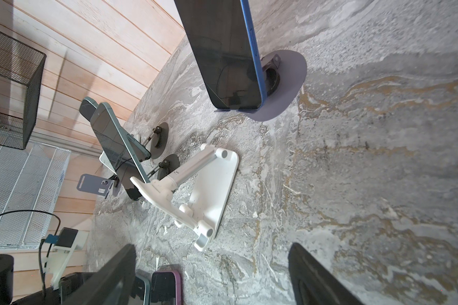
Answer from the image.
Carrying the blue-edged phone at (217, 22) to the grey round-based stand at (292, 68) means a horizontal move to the right in the frame.
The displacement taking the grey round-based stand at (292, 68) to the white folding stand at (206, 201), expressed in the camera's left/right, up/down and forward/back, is 10 cm left, 15 cm down and 4 cm forward.
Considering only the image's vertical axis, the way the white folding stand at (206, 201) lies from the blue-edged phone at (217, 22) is down.
